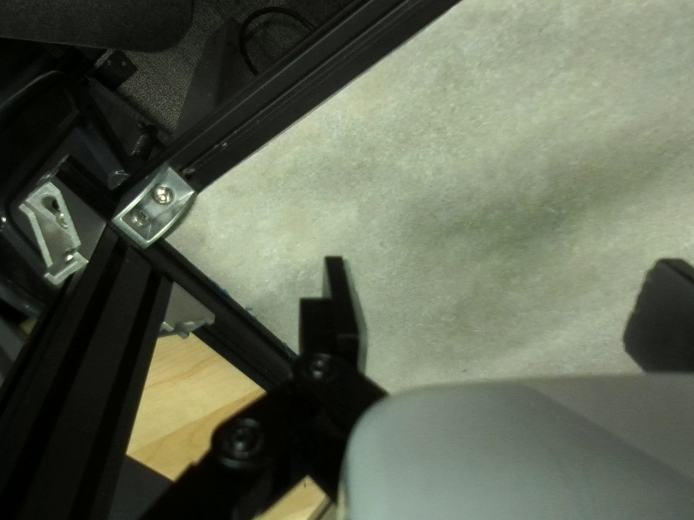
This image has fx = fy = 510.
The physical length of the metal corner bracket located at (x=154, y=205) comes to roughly 3 cm.
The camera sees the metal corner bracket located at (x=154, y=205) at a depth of 23 cm.
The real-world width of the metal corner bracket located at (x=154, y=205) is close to 2 cm.
